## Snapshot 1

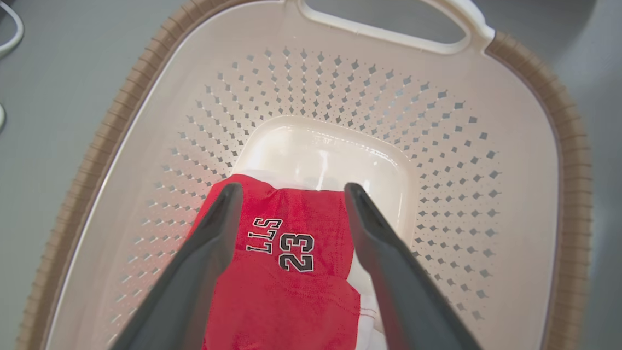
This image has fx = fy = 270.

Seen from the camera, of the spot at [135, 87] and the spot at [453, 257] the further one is the spot at [453, 257].
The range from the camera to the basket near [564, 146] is 13 cm.
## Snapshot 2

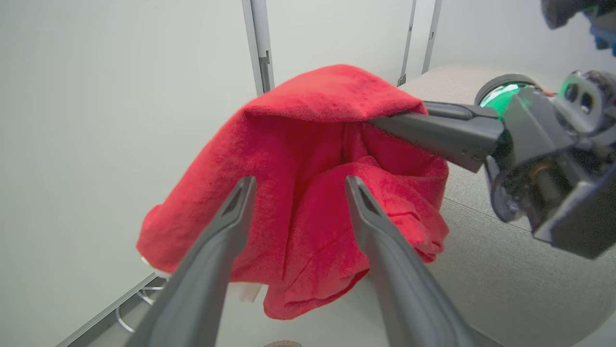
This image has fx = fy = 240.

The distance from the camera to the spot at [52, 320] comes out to 43 cm.
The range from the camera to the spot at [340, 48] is 90 cm.
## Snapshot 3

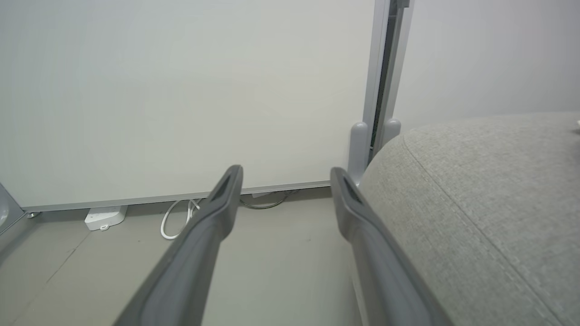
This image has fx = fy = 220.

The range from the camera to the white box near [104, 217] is 60 cm.
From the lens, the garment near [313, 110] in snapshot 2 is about 10 cm away.
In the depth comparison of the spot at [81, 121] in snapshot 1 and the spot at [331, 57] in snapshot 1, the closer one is the spot at [331, 57] in snapshot 1.
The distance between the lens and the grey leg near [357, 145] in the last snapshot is 55 cm.
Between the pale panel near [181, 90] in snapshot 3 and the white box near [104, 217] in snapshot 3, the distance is 45 cm.
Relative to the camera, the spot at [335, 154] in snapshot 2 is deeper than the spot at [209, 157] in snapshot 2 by 5 cm.
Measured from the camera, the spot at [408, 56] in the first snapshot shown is 16 cm away.
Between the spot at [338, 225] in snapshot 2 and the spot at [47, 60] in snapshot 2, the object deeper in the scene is the spot at [47, 60] in snapshot 2.
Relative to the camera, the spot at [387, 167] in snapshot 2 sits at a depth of 14 cm.
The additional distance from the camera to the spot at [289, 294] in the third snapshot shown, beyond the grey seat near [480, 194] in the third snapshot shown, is 28 cm.
